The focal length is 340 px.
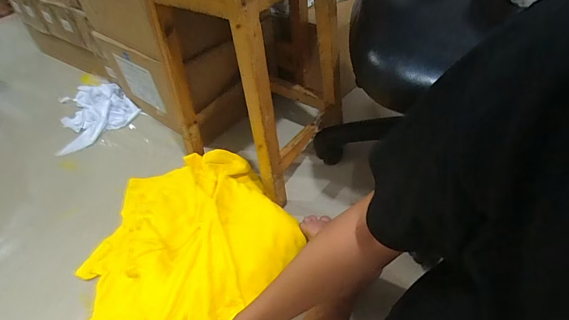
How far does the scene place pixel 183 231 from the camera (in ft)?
2.21

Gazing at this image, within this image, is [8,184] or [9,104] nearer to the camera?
[9,104]

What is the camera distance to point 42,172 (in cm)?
140.2

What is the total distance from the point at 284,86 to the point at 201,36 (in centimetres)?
25.2

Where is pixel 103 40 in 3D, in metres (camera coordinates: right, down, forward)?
(-0.511, -0.337, 0.955)

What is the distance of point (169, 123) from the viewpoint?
0.98 meters

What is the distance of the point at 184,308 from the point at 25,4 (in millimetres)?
1279

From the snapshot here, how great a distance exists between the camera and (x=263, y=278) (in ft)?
2.03

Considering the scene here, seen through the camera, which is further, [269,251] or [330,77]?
[330,77]

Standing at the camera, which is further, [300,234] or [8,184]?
[8,184]

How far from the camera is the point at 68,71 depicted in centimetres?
175.9

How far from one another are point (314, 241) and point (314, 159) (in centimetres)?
46.3

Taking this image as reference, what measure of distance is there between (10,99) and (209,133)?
31.40 inches

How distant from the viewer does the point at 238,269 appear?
615 millimetres

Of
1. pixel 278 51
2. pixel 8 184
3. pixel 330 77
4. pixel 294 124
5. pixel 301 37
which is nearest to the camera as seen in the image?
pixel 330 77

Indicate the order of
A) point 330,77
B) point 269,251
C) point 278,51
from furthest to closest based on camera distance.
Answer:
point 278,51
point 330,77
point 269,251

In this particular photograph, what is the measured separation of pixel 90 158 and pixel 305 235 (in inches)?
29.00

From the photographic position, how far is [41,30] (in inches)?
49.39

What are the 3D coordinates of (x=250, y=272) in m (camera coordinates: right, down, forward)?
(-0.062, 0.206, 0.618)

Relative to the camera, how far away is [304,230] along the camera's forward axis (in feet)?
2.26

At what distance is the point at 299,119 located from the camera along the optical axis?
1.07m

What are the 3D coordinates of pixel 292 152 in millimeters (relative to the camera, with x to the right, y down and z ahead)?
(16, -16, 735)

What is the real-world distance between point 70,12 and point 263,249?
0.95m
